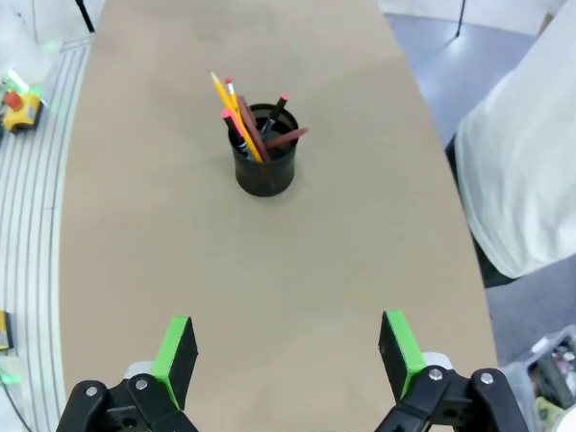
From the lens, the spot at pixel (122,330) is about 40.2 centimetres away.
The spot at pixel (272,383) lies at roughly 39.1 centimetres from the camera.
Of the pens @ (254,128) and the spot at pixel (177,73), the camera is farther from the spot at pixel (177,73).
